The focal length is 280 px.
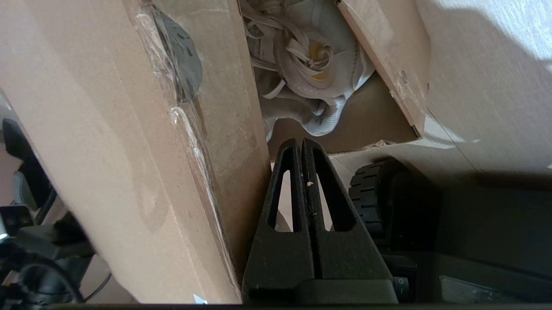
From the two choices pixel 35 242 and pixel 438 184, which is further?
pixel 438 184

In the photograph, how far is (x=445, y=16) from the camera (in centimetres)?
24.9

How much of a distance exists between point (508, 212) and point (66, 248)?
1.811ft

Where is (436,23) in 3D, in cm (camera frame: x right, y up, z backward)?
(14.8, 12.4, -25.5)

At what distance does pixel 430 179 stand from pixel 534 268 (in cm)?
19.6

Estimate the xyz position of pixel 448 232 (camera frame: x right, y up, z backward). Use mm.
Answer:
(228, -101, -368)

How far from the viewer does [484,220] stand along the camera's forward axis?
1.168 ft

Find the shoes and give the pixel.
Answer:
(302, 64)

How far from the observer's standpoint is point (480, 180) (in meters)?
0.428

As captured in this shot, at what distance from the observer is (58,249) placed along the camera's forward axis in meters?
0.330

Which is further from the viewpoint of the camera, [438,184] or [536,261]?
[438,184]

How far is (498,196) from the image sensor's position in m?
0.370

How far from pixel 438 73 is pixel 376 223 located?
21.1 cm

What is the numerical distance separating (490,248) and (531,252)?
36 mm

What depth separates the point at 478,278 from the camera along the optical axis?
0.303 m

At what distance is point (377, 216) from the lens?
0.393 metres

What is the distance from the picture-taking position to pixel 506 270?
0.974 ft
